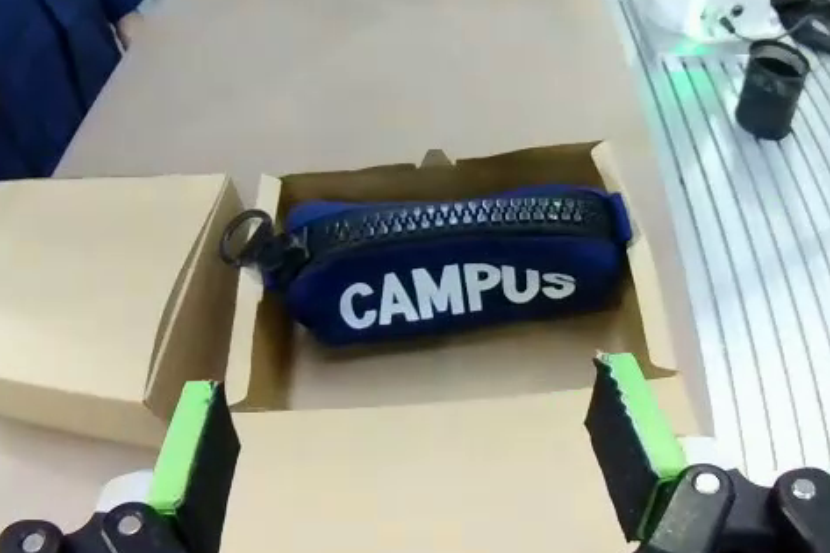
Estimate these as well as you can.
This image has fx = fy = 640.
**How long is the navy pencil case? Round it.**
0.21 meters

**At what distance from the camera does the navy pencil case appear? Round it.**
0.37 meters

